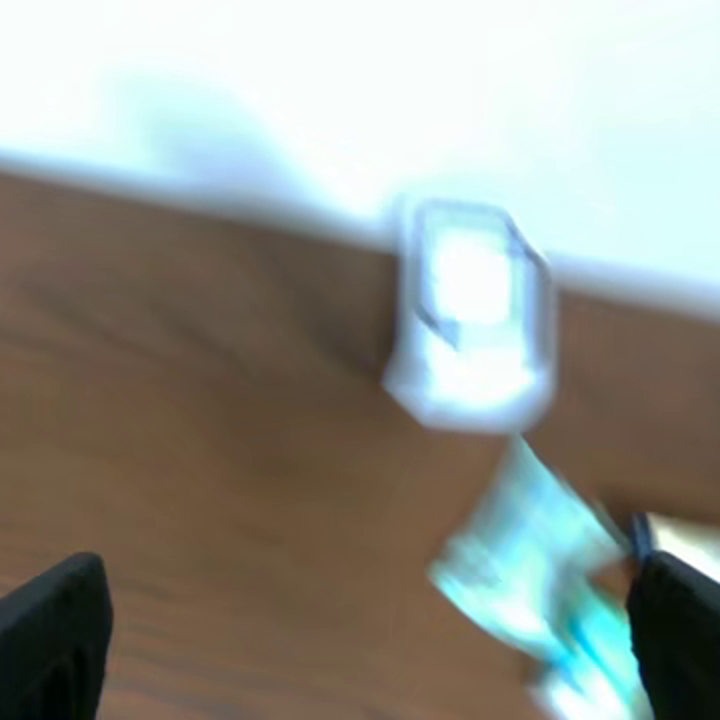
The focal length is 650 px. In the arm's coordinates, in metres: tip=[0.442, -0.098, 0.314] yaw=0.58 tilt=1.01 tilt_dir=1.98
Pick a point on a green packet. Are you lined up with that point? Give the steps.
Green packet: at (535, 541)
Where the gripper would land if lowered straight down: (205, 698)
Error right in the picture ≈ 0.205 m
Error up in the picture ≈ 0.099 m
Picture right, in the arm's axes = (cos(yaw), sin(yaw)) = (cos(0.58), sin(0.58)) = (0.836, 0.548)
Picture up, in the arm's axes = (-sin(yaw), cos(yaw)) = (-0.548, 0.836)
Move = error right × picture right + error up × picture up = 0.205 × (0.836, 0.548) + 0.099 × (-0.548, 0.836) = (0.117, 0.195) m
Goal = tip + move = (0.442, -0.098) + (0.117, 0.195) = (0.559, 0.097) m
Distance to move = √(0.117² + 0.195²) = 0.227 m
Lined up (within 0.02 m)? 0.227 ≥ 0.02, so no
